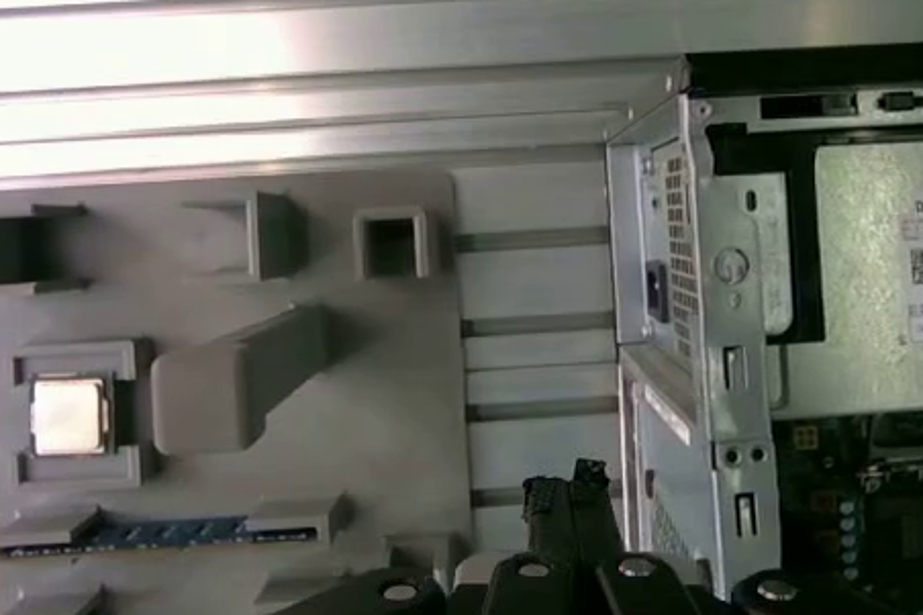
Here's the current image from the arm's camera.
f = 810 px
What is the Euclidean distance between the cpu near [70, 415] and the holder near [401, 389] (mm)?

About 146 millimetres

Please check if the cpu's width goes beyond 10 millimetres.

Yes

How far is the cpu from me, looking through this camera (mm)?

About 354 millimetres

